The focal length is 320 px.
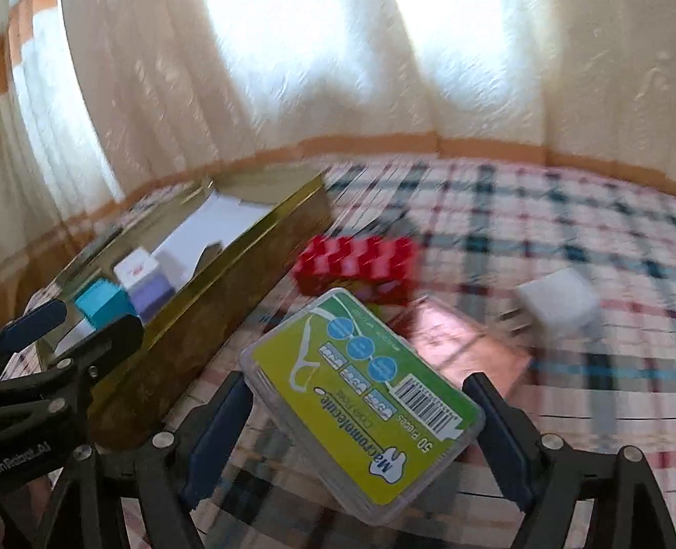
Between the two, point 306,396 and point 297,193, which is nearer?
point 306,396

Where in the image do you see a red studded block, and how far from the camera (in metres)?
[358, 266], 0.155 metres

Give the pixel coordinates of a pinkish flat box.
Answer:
(460,343)

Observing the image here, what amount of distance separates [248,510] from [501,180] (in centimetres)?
37.1

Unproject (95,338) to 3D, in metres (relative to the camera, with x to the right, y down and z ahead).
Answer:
(-0.101, 0.025, 0.099)

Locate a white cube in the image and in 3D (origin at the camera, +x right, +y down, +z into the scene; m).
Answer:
(557, 307), at (0.118, 0.017, 0.140)

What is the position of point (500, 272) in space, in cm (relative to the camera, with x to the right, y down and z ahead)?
(11.4, -0.2, 20.0)

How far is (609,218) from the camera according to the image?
0.221 meters

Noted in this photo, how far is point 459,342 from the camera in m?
0.145

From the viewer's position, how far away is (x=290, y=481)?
122mm

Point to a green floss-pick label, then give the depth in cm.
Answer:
(363, 399), 9.1 cm

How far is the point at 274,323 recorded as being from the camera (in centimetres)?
20.5

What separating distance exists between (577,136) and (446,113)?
0.174 m

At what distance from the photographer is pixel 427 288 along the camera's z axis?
0.673 ft

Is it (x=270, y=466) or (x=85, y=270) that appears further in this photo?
(x=85, y=270)

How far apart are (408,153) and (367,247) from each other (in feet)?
0.952

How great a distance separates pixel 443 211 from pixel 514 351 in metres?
0.176

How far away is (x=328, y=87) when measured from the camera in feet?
1.279

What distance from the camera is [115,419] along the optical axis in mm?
131

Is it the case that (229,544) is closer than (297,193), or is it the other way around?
(229,544)

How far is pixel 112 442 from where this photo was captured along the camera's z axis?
12.8 cm
